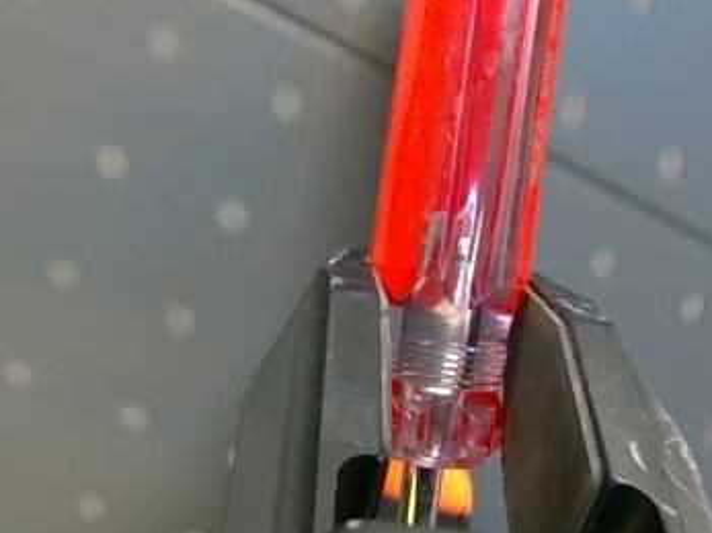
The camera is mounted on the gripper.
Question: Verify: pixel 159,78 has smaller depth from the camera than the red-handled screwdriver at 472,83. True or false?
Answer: false

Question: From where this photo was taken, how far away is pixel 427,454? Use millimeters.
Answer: ~110 millimeters

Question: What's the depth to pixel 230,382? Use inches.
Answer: ~7 inches

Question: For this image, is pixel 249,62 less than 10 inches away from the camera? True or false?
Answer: true

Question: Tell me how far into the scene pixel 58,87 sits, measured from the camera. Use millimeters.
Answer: ~145 millimeters

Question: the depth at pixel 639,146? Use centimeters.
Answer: ~16 centimeters

